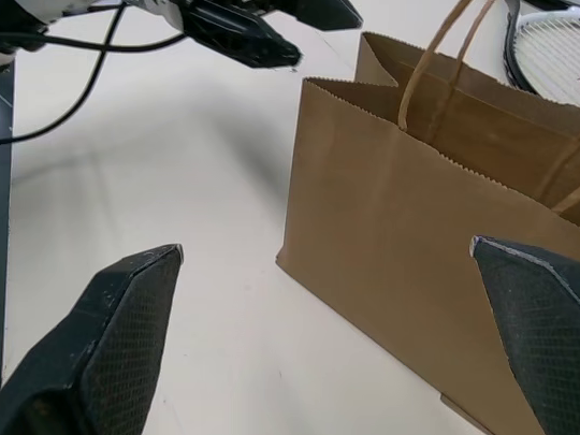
Ranking the point at (57, 206) and the point at (504, 197) by distance from the camera, which comes out farther?
=> point at (57, 206)
What's the depth of the point at (461, 105) in this frame? Give it in inches. Number only.
=> 10.4
Which would the camera see as farther away: the point at (254, 374) or the point at (125, 301)?
=> point at (254, 374)
